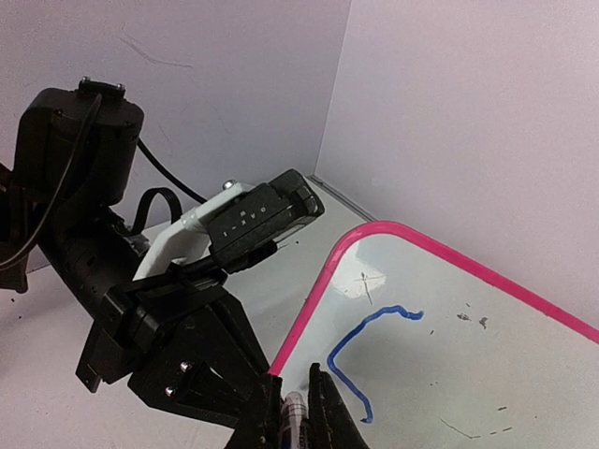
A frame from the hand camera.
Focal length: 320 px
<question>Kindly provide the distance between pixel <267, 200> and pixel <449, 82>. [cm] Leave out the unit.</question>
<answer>46.2</answer>
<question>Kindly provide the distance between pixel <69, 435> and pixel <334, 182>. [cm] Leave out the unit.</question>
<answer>67.5</answer>
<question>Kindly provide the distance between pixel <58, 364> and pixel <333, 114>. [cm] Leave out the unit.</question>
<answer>66.0</answer>
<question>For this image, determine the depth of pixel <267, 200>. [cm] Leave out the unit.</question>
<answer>13.5</answer>
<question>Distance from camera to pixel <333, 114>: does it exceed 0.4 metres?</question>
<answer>yep</answer>
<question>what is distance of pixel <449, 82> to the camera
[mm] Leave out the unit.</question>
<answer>444</answer>
